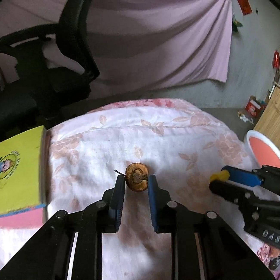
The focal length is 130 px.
Operator: What distance separates pixel (148, 122) from the camera? No need to be exact.
Robot: Maybe 18 centimeters.
Operator: Which is more close to camera, pixel (189, 166) or pixel (105, 241)?
Robot: The closer one is pixel (105, 241).
Operator: Quick one: depth of pixel (97, 154)? No need to be exact.
Robot: Maybe 14 centimeters.
Operator: Compare the depth of the floral cloth at (95, 148) and pixel (205, 87). Which is farther?
Robot: Pixel (205, 87) is more distant.
Operator: Going by depth from the camera, is pixel (34, 148) the nearer one relative to pixel (78, 68)? Return a boolean.
Robot: true
